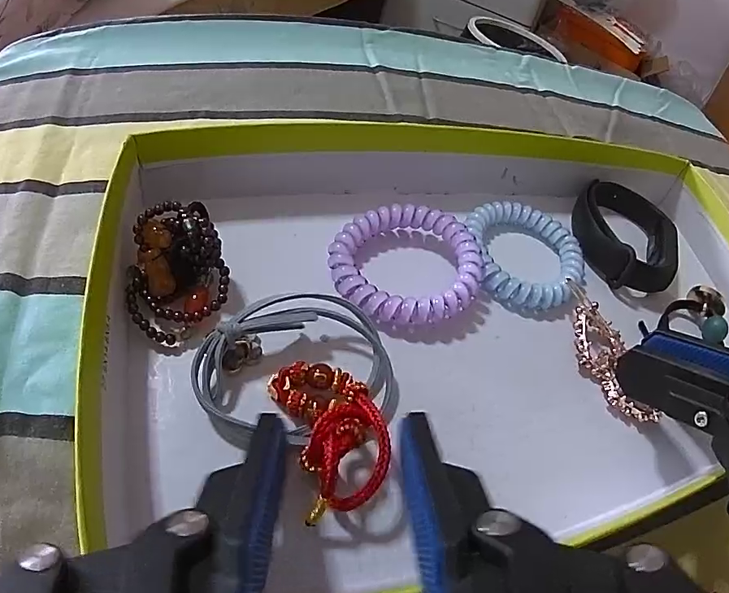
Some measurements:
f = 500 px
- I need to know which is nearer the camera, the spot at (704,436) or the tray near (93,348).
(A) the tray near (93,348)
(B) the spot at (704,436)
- (A)
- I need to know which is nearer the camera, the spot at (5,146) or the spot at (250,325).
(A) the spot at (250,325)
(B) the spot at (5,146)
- (A)
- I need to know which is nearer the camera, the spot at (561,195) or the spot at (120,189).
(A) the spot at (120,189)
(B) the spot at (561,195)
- (A)
